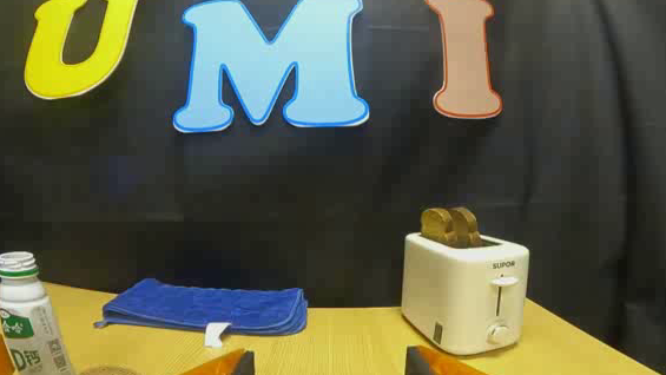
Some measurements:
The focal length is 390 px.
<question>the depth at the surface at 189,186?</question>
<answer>62.3 cm</answer>
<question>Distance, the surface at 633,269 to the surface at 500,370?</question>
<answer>35.9 cm</answer>
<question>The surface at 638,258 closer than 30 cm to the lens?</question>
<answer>no</answer>
